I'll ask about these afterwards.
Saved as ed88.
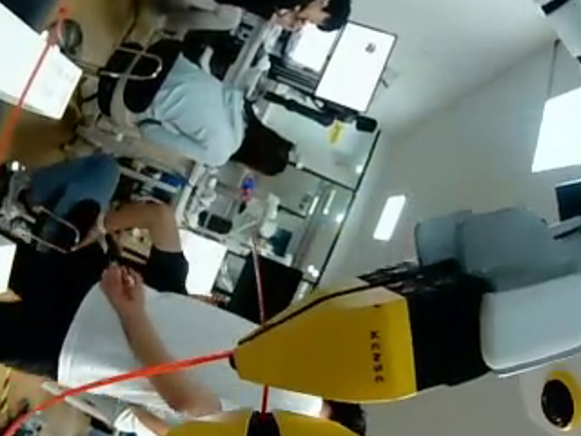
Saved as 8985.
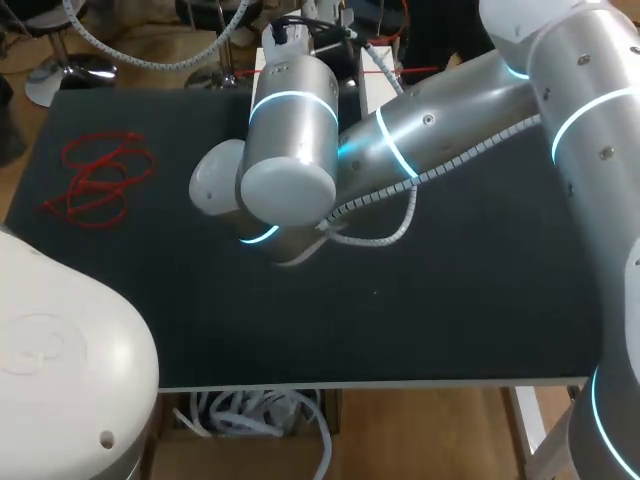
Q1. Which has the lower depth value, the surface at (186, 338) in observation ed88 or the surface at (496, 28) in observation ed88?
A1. The surface at (186, 338) in observation ed88

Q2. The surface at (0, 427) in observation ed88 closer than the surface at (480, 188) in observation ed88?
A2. Yep

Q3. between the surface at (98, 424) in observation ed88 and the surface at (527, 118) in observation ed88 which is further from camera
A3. The surface at (98, 424) in observation ed88

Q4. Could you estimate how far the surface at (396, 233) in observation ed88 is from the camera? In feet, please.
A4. Around 14.2 ft

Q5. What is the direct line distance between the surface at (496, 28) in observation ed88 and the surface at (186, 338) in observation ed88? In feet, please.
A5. Around 10.4 ft

